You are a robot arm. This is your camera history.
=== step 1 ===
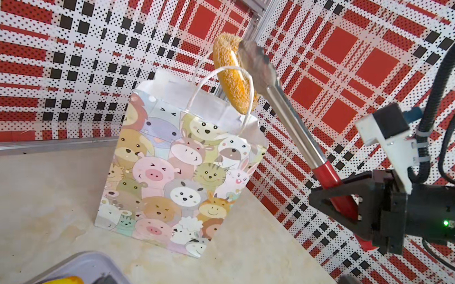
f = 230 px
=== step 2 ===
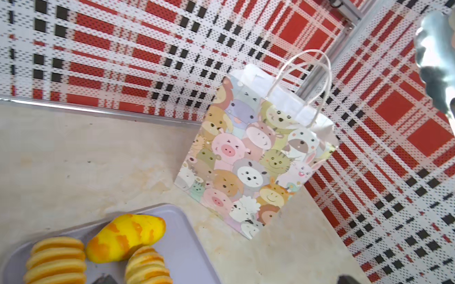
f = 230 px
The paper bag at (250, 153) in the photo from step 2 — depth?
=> About 409 millimeters.
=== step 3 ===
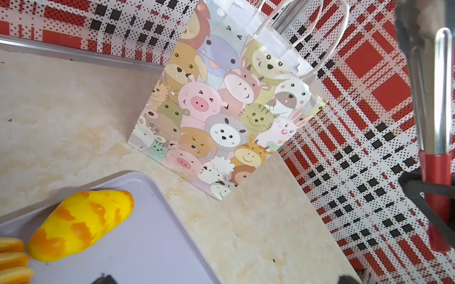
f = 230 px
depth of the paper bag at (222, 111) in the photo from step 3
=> About 345 millimeters.
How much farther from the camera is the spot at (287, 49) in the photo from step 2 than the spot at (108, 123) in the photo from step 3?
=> 324 millimeters.
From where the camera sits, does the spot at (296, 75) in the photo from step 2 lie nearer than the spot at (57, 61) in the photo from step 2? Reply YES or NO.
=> NO.
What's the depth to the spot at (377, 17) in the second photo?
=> About 726 millimeters.
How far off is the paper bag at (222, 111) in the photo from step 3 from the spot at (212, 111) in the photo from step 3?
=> About 15 millimeters.
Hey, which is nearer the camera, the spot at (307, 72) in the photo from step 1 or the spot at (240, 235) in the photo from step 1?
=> The spot at (240, 235) in the photo from step 1.
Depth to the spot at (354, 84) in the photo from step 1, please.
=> About 646 millimeters.
